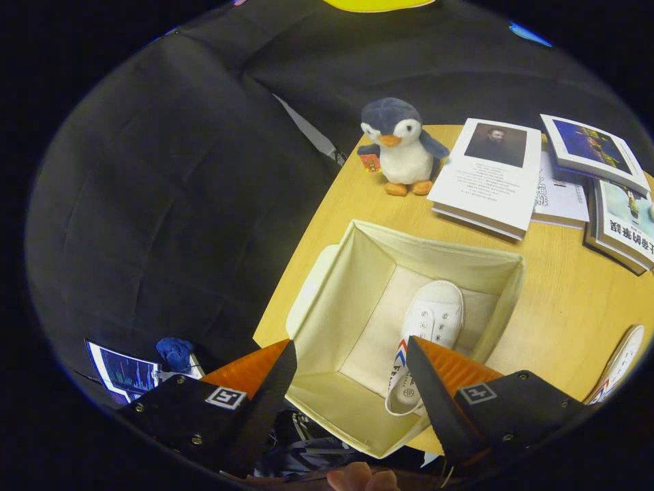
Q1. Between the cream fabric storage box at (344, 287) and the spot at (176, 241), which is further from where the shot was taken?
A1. spot at (176, 241)

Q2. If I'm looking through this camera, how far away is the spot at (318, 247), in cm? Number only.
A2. 57.1

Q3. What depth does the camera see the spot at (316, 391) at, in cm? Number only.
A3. 24.9

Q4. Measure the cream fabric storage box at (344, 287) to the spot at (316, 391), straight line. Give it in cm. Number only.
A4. 17.8

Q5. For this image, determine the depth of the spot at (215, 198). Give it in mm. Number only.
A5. 750

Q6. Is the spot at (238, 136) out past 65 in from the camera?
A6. no

